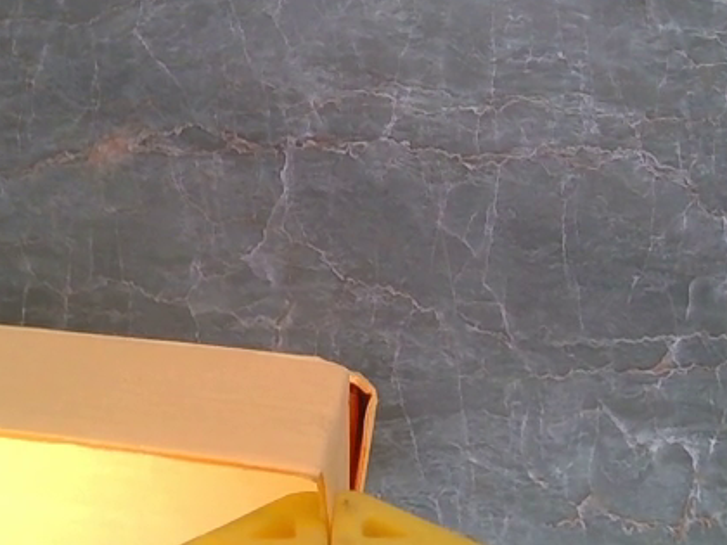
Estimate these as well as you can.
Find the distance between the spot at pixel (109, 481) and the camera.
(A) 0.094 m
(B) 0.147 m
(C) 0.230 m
(A) 0.094 m

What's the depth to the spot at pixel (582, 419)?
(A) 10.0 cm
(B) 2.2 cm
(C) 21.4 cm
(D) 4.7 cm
(C) 21.4 cm

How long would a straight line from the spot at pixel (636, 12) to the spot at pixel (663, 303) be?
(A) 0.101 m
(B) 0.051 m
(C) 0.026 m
(A) 0.101 m

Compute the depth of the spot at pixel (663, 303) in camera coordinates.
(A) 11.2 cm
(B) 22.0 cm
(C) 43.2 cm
(B) 22.0 cm

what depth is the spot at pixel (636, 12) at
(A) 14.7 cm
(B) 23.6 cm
(B) 23.6 cm

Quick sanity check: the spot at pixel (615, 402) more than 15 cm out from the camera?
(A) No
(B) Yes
(B) Yes

